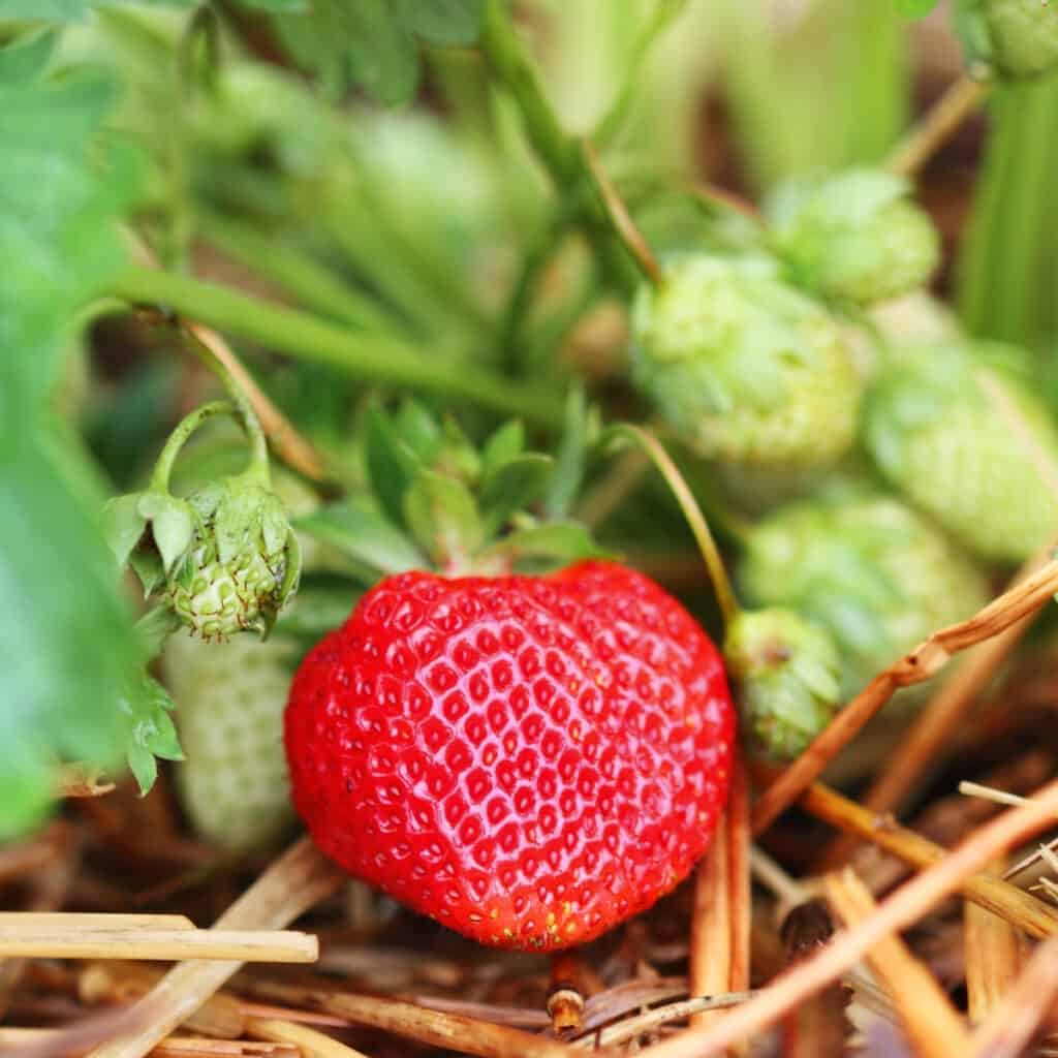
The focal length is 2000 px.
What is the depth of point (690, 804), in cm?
15.6
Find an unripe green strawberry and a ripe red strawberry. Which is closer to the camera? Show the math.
Unripe green strawberry: pixel (862, 576), depth ≈ 18.5 cm
Ripe red strawberry: pixel (515, 749), depth ≈ 15.0 cm
Comparison: 15.0 < 18.5
Answer: ripe red strawberry
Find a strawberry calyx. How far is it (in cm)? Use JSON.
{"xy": [454, 501], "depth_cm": 16.4}
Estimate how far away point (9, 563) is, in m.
0.123
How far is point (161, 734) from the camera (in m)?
0.147
